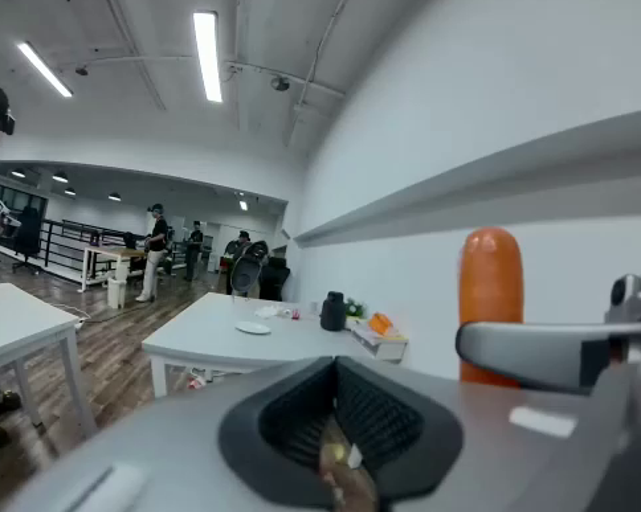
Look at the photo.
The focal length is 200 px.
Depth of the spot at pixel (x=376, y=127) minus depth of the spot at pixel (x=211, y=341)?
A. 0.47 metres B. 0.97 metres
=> A
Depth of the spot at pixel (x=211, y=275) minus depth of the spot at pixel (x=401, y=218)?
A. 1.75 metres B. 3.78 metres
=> B
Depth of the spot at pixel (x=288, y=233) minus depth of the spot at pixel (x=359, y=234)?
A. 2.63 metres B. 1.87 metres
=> B
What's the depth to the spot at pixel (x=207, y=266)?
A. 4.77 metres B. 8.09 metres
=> A
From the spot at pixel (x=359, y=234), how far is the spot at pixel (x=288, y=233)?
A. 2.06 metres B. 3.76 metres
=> A
